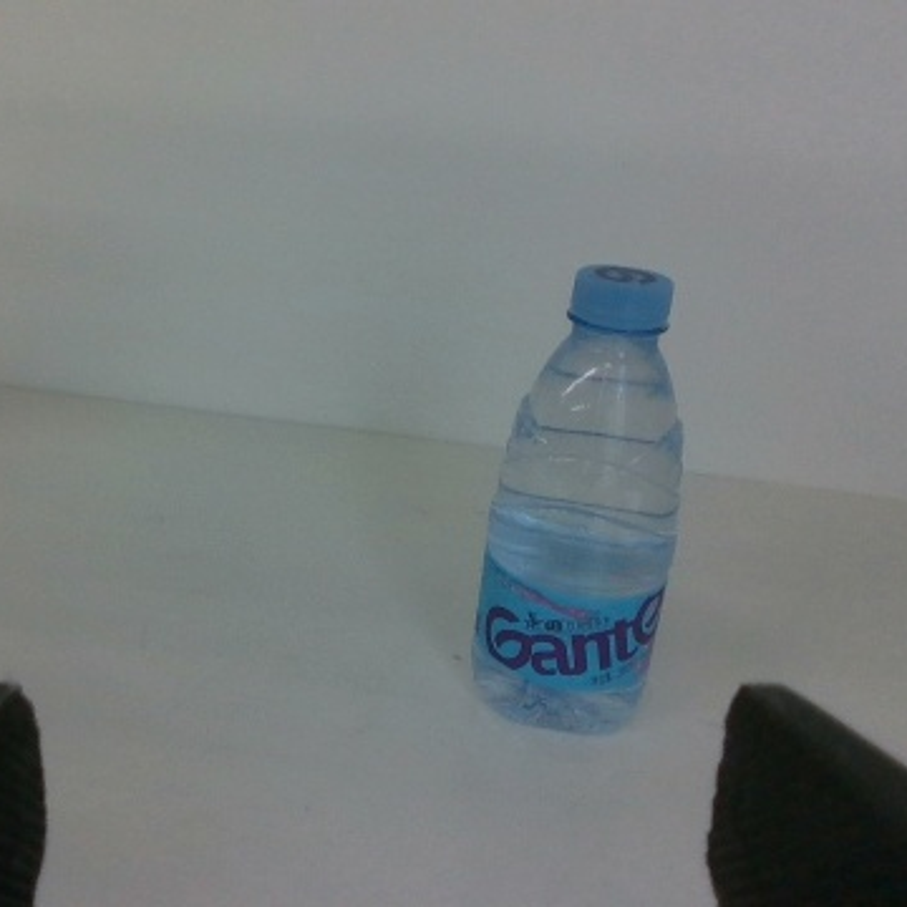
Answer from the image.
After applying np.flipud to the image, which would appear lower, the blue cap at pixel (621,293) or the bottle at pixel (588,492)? the blue cap
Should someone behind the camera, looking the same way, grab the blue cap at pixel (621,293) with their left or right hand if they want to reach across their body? left
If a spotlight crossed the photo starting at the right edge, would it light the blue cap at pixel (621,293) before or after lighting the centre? before
